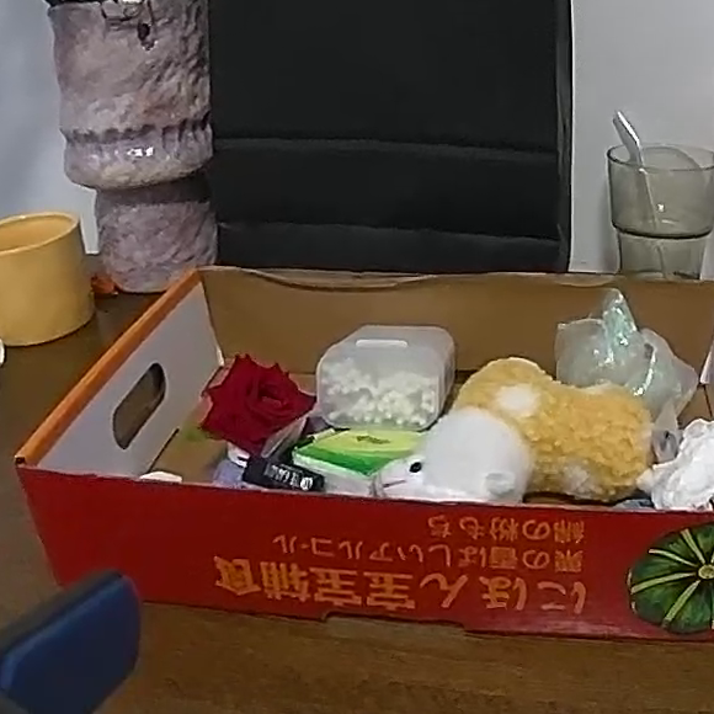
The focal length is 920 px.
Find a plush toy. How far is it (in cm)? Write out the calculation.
Pixel: (516, 433)
Edges: (430, 430), (650, 430)
Size in pixels = 650 − 430 = 220 px
Actual size ≈ 10.4 cm
Depth = focal length × actual size ÷ size in pixels = 920 × 10.4 ÷ 220 = 43.5 cm
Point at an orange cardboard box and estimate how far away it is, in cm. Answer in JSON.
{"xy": [483, 566], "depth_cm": 34.9}
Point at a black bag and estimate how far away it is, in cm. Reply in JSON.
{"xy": [387, 17], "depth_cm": 58.0}
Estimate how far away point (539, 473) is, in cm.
43.1
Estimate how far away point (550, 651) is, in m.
0.36
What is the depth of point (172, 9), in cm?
62.1
